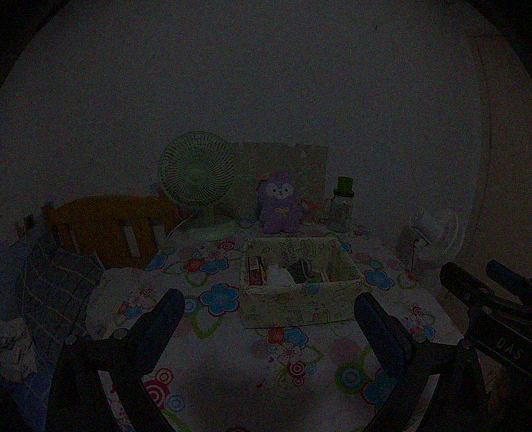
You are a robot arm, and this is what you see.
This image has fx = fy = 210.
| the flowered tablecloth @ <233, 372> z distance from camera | 24.3 cm |
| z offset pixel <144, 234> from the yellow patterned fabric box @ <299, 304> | 44.9 cm |
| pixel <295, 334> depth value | 31.2 cm |
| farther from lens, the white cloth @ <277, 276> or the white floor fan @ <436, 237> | The white floor fan |
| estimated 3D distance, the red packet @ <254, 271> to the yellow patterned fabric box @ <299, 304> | 8.9 cm |
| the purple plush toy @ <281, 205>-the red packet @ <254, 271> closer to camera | The red packet |
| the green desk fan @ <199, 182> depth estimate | 48.9 cm |
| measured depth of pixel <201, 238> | 61.1 cm |
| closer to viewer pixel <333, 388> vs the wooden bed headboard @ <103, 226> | Pixel <333, 388> |
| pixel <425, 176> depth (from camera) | 74.7 cm |
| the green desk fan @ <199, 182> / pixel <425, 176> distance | 97.7 cm |
